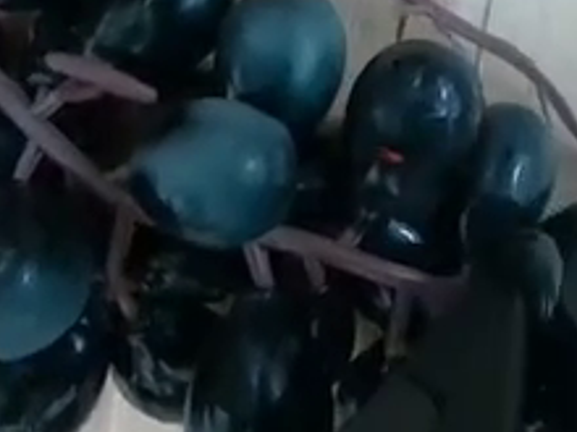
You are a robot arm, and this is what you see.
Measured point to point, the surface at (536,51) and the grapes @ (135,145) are 6 cm apart.
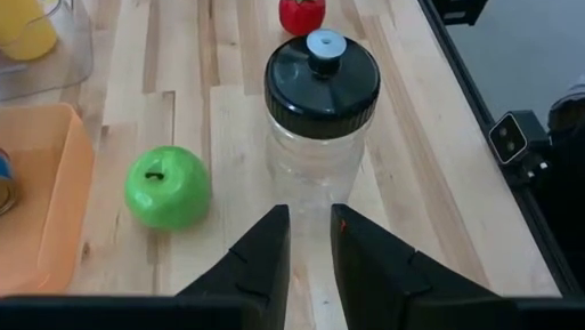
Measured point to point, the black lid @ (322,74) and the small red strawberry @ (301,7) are 31 cm apart.
